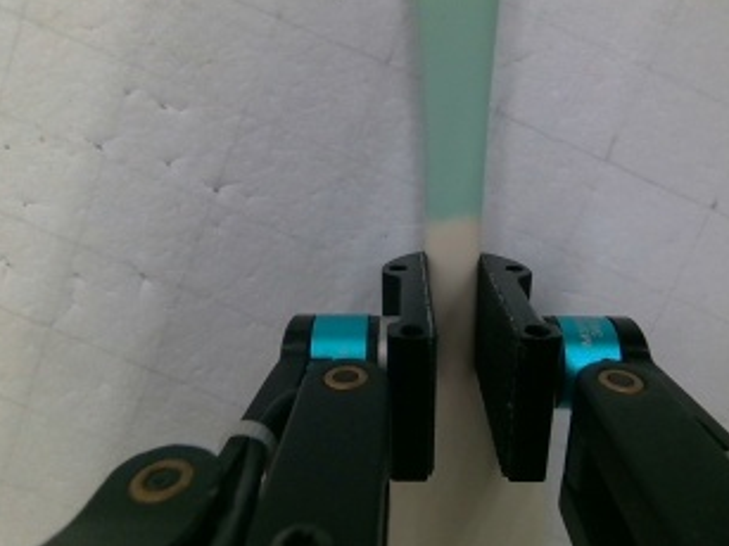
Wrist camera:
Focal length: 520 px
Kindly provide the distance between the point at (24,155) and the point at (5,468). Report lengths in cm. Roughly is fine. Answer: About 7 centimeters apart.
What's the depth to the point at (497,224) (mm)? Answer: Depth: 102 millimeters.
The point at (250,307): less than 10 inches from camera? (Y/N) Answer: Y
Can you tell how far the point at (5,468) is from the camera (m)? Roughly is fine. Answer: Roughly 0.12 meters.
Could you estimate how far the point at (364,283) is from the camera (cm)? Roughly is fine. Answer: The camera is 11 centimeters from the point at (364,283).
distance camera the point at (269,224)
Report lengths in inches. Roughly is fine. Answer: I'd estimate 4 inches.
